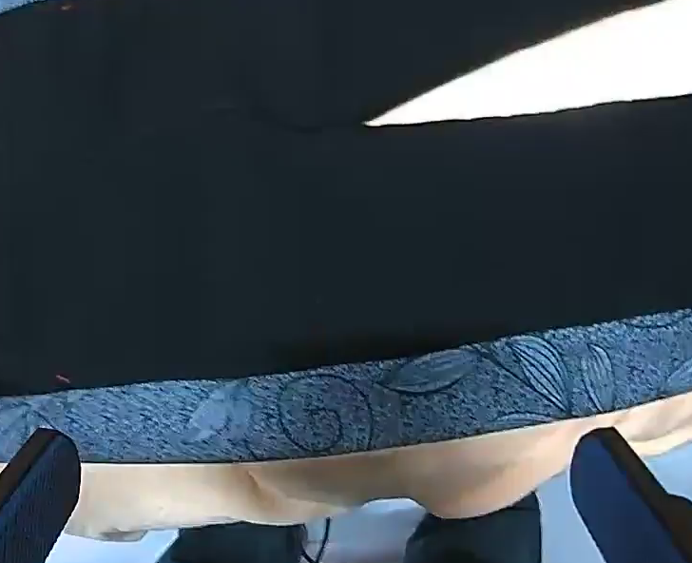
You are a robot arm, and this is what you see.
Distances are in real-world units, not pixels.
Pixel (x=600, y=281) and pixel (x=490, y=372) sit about 7.5 cm from each other.
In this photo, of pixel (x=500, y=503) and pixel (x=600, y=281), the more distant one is pixel (x=500, y=503).
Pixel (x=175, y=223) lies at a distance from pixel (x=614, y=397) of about 26.3 cm.
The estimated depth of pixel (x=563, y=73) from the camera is 29.8 cm.
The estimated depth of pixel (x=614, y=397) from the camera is 28.8 cm.
